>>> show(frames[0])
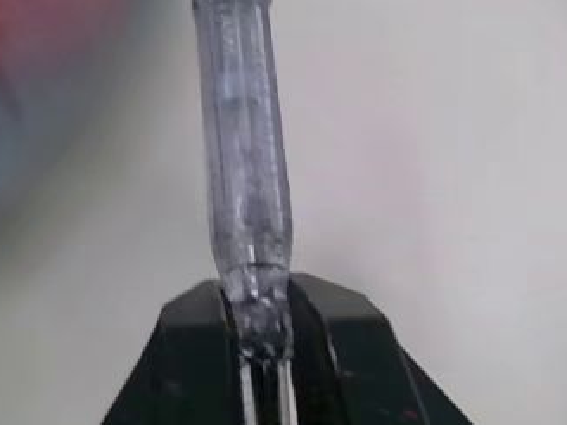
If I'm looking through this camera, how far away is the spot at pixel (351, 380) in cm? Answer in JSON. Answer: {"value_cm": 6.7}
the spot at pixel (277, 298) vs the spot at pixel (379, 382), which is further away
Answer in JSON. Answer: {"value": "spot at pixel (277, 298)"}
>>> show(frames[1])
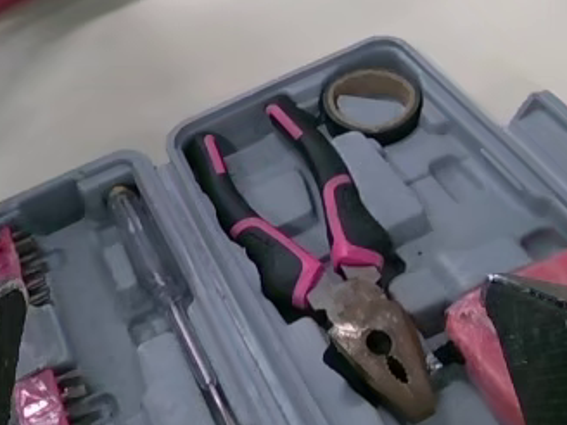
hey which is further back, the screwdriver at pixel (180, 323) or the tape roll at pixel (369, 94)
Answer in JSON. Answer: {"value": "tape roll"}
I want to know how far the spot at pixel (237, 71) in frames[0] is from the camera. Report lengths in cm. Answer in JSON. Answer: {"value_cm": 10.4}
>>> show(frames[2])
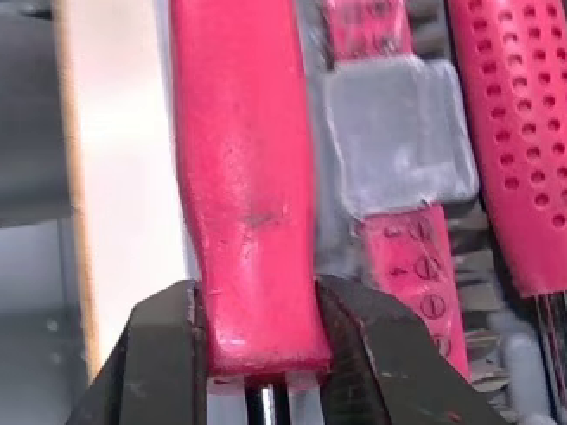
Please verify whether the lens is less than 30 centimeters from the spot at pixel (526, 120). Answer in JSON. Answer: {"value": true}
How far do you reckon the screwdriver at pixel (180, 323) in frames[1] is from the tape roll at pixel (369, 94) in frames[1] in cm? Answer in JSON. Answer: {"value_cm": 14.1}
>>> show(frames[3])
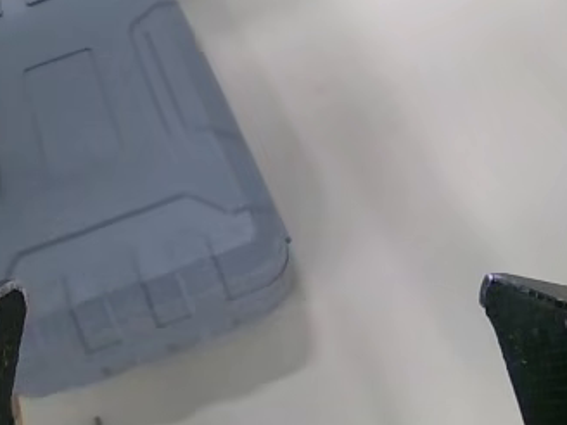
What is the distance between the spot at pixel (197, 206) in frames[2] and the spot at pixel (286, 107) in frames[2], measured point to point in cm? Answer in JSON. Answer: {"value_cm": 1.9}
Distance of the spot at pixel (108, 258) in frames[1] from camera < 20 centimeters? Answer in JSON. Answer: {"value": false}
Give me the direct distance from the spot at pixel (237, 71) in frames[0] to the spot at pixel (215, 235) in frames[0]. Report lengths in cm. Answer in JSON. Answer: {"value_cm": 2.5}
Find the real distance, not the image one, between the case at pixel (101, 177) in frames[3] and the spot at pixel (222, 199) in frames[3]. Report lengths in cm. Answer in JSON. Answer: {"value_cm": 4.6}
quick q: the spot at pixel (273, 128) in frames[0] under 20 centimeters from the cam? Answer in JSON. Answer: {"value": true}
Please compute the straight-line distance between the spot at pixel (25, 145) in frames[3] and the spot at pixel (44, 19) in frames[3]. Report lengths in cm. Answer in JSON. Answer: {"value_cm": 7.3}
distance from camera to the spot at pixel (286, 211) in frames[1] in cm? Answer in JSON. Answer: {"value_cm": 27.8}
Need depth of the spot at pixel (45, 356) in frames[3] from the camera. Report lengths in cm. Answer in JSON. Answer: {"value_cm": 22.0}
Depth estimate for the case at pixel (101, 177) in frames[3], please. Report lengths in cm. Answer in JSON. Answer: {"value_cm": 23.9}
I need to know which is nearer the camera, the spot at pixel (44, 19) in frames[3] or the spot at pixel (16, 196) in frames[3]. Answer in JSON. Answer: {"value": "spot at pixel (16, 196) in frames[3]"}
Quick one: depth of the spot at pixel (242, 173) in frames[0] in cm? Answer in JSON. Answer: {"value_cm": 9.8}
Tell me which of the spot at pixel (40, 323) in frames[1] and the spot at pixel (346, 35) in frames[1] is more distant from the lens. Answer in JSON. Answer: {"value": "spot at pixel (346, 35) in frames[1]"}
